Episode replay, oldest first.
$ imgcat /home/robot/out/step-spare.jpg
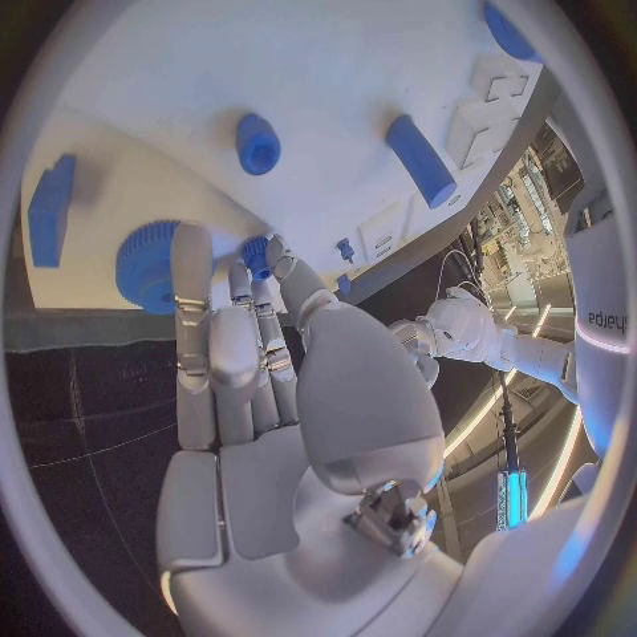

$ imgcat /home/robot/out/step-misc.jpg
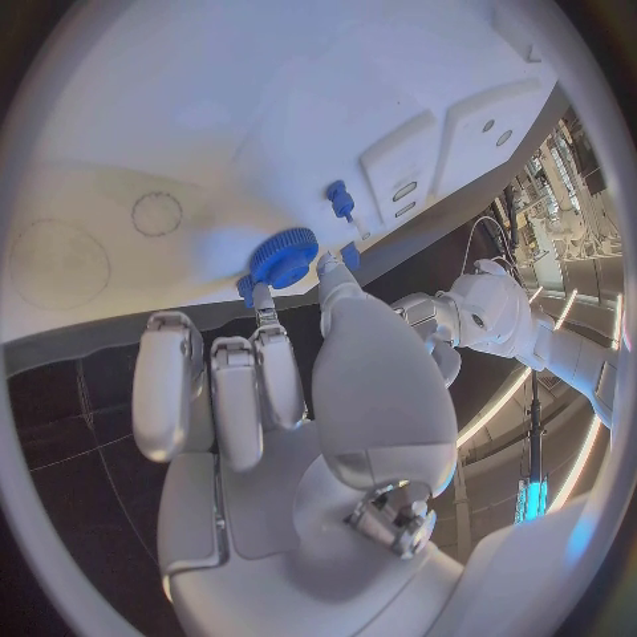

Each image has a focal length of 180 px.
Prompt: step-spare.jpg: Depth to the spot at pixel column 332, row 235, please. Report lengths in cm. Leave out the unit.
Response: 16.5

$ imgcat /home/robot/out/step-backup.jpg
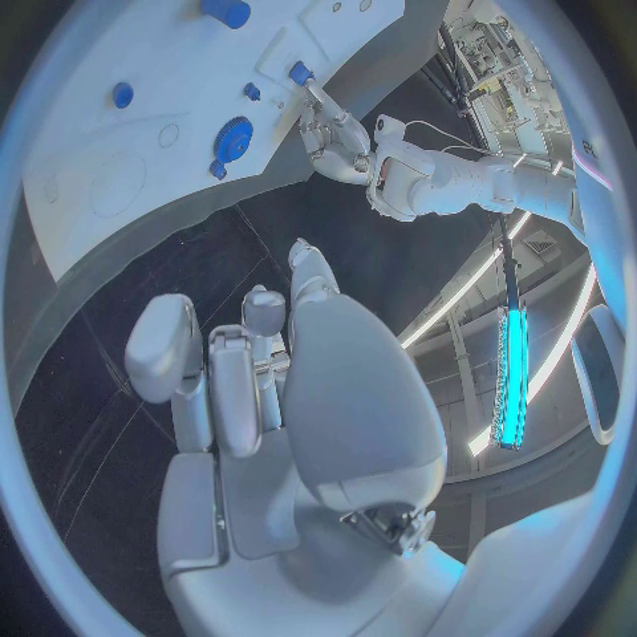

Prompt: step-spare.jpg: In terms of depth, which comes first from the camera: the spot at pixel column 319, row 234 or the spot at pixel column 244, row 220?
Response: spot at pixel column 244, row 220

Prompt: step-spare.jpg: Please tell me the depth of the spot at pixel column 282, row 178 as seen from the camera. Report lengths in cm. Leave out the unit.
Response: 7.4

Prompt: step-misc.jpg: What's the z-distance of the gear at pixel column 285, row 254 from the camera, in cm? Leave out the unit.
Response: 12.9

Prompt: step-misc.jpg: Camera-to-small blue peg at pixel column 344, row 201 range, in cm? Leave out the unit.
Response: 10.3

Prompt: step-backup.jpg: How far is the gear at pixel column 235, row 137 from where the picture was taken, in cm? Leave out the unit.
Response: 17.5

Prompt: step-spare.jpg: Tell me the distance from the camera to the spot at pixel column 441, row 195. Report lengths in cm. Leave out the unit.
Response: 6.2

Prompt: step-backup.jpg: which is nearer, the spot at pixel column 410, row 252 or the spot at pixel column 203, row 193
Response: spot at pixel column 203, row 193

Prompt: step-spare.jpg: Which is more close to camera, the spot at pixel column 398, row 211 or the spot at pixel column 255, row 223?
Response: spot at pixel column 255, row 223

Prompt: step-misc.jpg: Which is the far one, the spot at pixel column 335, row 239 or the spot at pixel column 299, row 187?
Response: spot at pixel column 335, row 239

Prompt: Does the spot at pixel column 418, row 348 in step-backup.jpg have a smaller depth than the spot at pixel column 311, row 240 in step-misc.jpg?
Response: no

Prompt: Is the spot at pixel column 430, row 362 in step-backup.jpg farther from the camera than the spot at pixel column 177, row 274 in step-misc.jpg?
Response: yes

